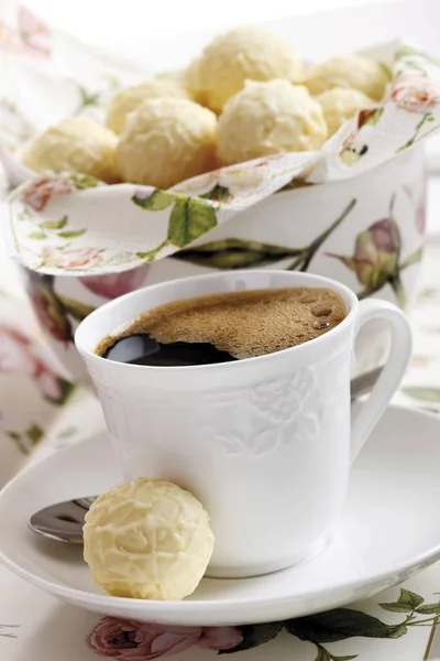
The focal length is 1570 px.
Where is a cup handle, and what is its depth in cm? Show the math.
Pixel: (388, 370)
Edges: (353, 461), (393, 305)
Size in the image = sqrt((393 - 353)^2 + (461 - 305)^2) = 161 px
Physical size: about 4.5 cm
Distance from the camera = focal length * physical size / size in the image = 1570 * 4.5 / 161 = 43.9 cm
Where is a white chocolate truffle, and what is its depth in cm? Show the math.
Pixel: (147, 541)
Edges: (84, 531), (211, 550)
Size in the image = sqrt((211 - 84)^2 + (550 - 531)^2) = 128 px
Physical size: about 3.1 cm
Distance from the camera = focal length * physical size / size in the image = 1570 * 3.1 / 128 = 38.0 cm
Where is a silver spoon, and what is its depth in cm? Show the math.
Pixel: (75, 509)
Edges: (32, 529), (378, 374)
Size in the image = sqrt((378 - 32)^2 + (529 - 374)^2) = 379 px
Physical size: about 10.3 cm
Distance from the camera = focal length * physical size / size in the image = 1570 * 10.3 / 379 = 42.7 cm
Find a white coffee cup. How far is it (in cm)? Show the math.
Pixel: (246, 422)
Edges: (75, 339), (365, 495)
Size in the image = sqrt((365 - 75)^2 + (495 - 339)^2) = 329 px
Physical size: about 8.4 cm
Distance from the camera = focal length * physical size / size in the image = 1570 * 8.4 / 329 = 40.1 cm
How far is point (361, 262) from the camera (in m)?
0.50
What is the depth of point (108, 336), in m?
0.43
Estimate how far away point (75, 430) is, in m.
0.53
